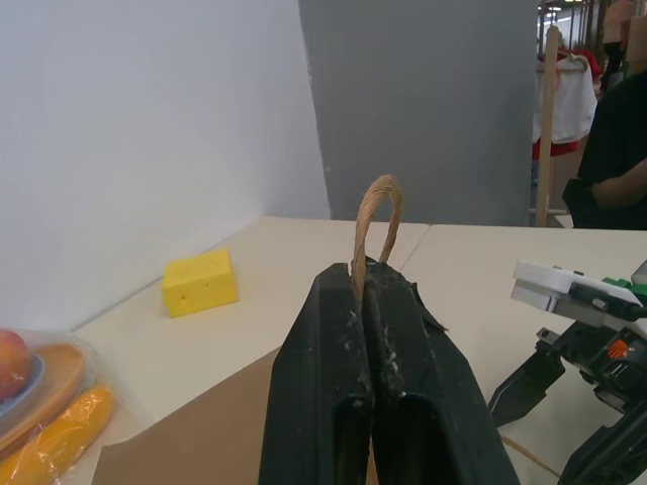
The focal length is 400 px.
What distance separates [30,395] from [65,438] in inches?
2.49

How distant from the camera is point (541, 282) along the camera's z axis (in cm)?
20.7

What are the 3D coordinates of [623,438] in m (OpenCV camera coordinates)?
(0.133, 0.087, 0.176)

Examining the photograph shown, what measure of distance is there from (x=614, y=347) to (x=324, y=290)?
0.645ft

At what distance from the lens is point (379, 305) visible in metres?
0.071

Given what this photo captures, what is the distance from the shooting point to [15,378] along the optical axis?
1.244 feet

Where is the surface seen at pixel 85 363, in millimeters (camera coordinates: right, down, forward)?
(-257, 130, 425)

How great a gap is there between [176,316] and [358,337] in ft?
1.866

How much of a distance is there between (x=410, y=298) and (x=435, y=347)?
12mm

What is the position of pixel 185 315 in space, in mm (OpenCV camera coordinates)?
(-201, 106, 579)

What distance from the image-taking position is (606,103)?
917mm

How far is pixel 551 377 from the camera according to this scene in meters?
0.259

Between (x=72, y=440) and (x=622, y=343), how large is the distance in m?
0.417

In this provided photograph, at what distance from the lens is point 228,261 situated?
618 mm

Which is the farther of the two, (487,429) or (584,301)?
(584,301)

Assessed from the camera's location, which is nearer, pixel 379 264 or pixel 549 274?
pixel 379 264

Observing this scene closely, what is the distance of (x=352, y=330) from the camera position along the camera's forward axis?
2.55 inches

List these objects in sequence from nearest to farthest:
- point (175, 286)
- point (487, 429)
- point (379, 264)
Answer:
point (487, 429), point (379, 264), point (175, 286)

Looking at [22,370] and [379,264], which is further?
[22,370]

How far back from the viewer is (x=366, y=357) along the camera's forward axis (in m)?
0.061

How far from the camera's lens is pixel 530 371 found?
10.29 inches

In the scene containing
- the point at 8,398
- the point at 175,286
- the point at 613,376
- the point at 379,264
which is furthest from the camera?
the point at 175,286

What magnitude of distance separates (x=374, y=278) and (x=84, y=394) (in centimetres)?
42.4
